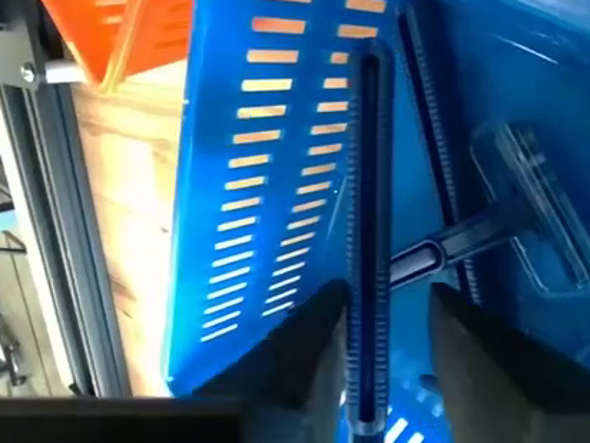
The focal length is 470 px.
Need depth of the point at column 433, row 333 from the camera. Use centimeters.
Along the camera's viewing axis, the point at column 433, row 333 is 10.0 cm out.
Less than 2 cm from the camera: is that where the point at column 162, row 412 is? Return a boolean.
false
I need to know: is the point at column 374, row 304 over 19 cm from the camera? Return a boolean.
false
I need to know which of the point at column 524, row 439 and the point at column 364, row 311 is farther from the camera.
Of the point at column 524, row 439 and the point at column 364, row 311, the one with the larger depth is the point at column 364, row 311.
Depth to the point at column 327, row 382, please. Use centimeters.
The distance from the camera to the point at column 327, row 382 comes out to 6.0 cm.
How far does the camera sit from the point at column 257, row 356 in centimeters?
Seen from the camera, the point at column 257, row 356 lies at a depth of 6.8 cm.
